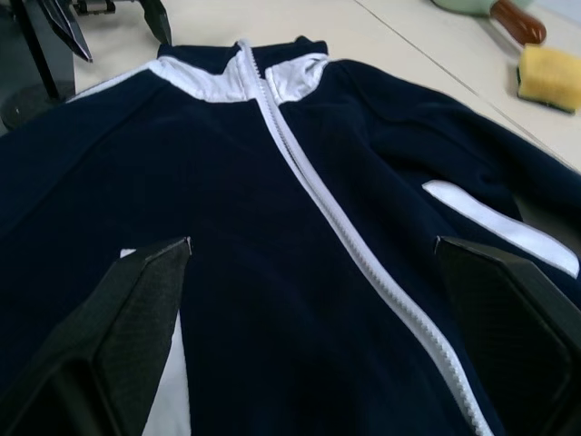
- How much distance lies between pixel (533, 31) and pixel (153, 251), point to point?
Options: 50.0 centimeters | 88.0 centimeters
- 50.0 centimeters
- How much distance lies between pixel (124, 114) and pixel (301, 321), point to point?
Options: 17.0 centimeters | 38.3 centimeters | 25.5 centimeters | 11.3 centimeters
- 17.0 centimeters
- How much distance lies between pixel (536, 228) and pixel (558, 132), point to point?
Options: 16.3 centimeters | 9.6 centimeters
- 16.3 centimeters
